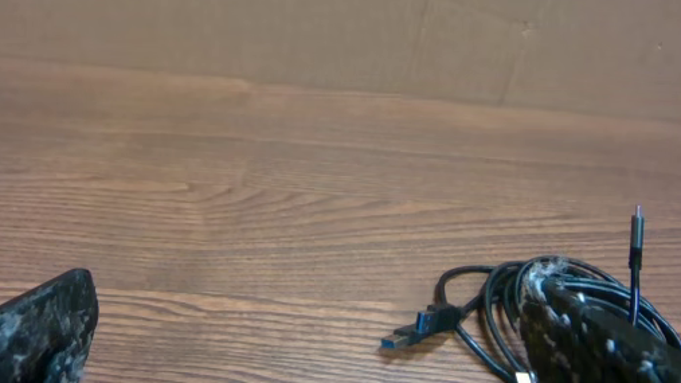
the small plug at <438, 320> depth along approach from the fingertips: 0.127 m
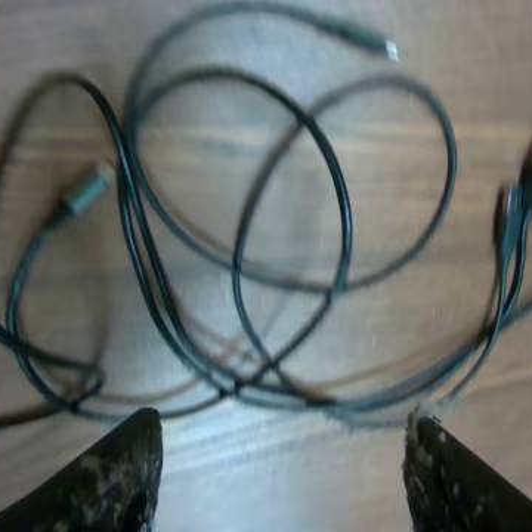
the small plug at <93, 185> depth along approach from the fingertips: 0.166 m
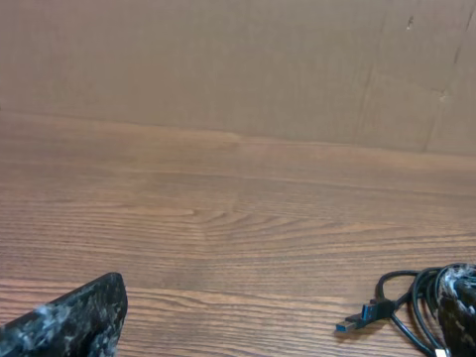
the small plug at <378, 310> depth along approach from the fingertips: 0.128 m
